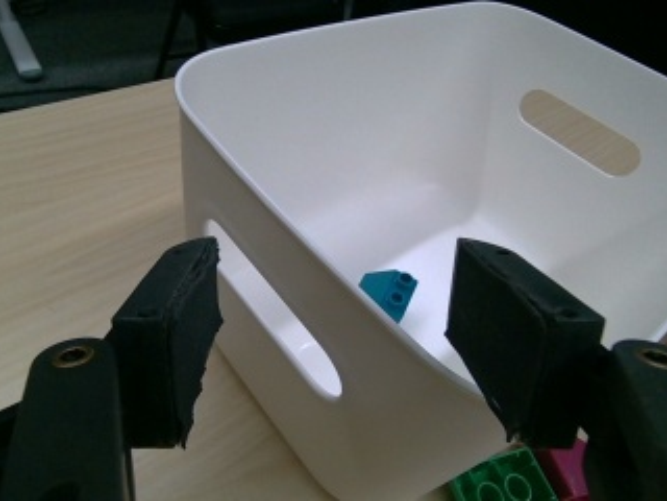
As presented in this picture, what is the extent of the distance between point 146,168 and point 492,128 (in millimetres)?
263

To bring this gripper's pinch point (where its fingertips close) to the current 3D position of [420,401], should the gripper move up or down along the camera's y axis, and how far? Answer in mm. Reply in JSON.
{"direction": "down", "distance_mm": 27}

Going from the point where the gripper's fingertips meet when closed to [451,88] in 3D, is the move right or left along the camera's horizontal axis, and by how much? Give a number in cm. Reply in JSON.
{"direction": "right", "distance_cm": 8.2}

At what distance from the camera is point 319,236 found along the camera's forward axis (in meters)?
0.323

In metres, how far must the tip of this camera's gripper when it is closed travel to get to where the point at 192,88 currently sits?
0.111

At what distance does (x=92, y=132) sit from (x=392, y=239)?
0.255 meters

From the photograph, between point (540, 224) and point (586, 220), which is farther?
point (540, 224)

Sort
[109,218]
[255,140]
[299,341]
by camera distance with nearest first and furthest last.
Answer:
[255,140], [299,341], [109,218]

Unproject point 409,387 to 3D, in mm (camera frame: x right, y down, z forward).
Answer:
(17, 31, 103)

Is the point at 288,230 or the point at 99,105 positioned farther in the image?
the point at 99,105

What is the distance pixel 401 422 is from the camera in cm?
11.9

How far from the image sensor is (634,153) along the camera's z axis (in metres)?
0.528

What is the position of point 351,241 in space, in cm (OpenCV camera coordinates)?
(1.2, -0.7, 33.0)

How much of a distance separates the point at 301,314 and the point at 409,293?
0.137m

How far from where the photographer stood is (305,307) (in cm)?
14.1

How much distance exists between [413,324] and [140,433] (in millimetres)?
238

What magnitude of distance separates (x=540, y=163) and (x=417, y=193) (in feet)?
0.300

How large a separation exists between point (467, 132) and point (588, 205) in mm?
98

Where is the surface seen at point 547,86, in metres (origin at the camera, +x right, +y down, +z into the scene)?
(0.139, -0.107, 0.307)

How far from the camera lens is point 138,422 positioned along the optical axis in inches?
2.84

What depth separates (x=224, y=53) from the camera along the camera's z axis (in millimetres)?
185

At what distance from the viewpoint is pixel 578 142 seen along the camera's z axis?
0.515m

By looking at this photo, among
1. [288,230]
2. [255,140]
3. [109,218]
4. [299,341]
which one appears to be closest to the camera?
[288,230]

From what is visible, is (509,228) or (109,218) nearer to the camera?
(109,218)

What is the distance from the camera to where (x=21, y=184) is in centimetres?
30.2

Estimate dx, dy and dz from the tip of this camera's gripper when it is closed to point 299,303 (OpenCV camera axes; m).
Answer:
(-0.012, 0.009, 0.030)

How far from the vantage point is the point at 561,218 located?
334 millimetres
